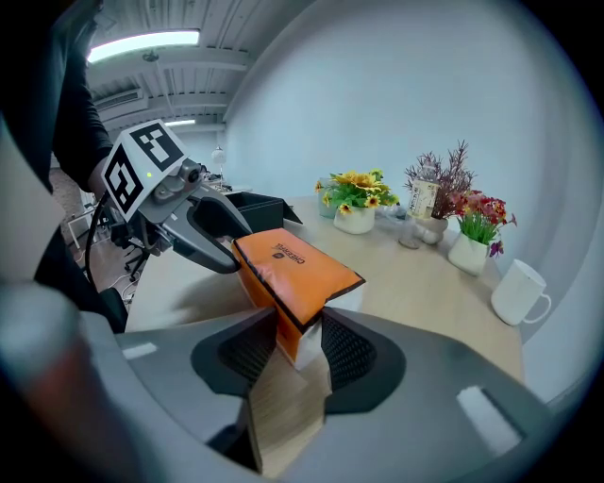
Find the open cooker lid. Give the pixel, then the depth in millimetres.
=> Not in the image
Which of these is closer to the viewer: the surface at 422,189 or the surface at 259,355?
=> The surface at 259,355
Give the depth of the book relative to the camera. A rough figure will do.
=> No book in view
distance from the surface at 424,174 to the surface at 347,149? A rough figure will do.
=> 764 millimeters
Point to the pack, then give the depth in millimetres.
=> 293,269, 128 millimeters
